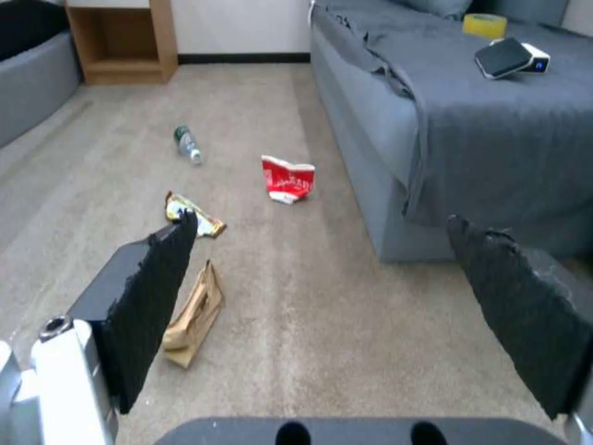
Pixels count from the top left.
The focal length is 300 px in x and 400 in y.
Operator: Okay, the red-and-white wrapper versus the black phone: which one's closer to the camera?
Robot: black phone
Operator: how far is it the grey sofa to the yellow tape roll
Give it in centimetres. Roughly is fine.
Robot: 55
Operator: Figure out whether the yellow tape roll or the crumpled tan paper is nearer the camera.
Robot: crumpled tan paper
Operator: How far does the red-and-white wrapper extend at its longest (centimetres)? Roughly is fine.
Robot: 16
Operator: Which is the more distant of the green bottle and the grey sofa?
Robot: green bottle
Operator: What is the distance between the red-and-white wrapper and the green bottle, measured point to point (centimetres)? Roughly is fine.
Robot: 40
